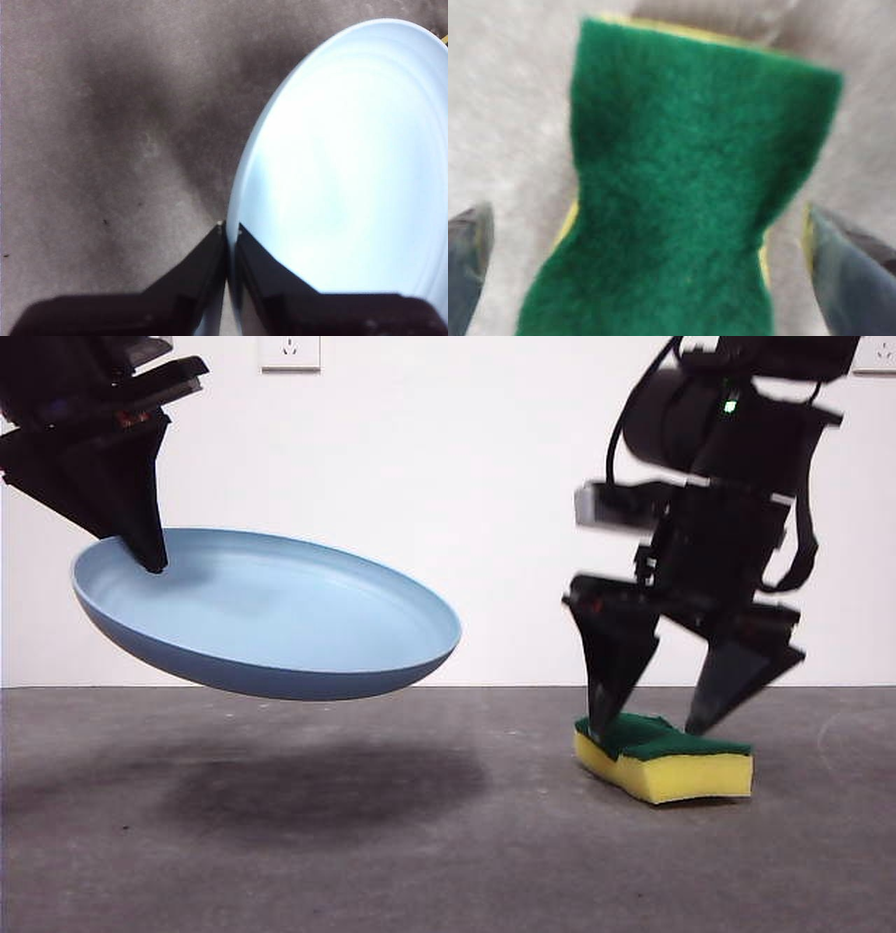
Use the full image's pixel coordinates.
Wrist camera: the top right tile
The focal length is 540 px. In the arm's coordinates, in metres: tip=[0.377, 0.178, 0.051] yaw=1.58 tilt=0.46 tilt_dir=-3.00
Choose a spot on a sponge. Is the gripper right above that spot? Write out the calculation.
Sponge: at (681, 233)
Going straight down, the gripper lands at: (648, 216)
Offset right in the picture ≈ 0.008 m
Offset up in the picture ≈ -0.003 m
Picture right, in the arm's axes = (cos(yaw), sin(yaw)) = (cos(1.58), sin(1.58)) = (-0.009, 1.000)
Picture up, in the arm's axes = (-sin(yaw), cos(yaw)) = (-1.000, -0.009)
Move = offset right · picture right + offset up · picture up = 0.008 · (-0.009, 1.000) + (-0.003) · (-1.000, -0.009) = (0.003, 0.008) m
New position = tip + move = (0.377, 0.178) + (0.003, 0.008) = (0.380, 0.186) m
Distance to move = √(0.003² + 0.008²) = 0.009 m
Lined up (within 0.02 m)? 0.009 < 0.02, so yes
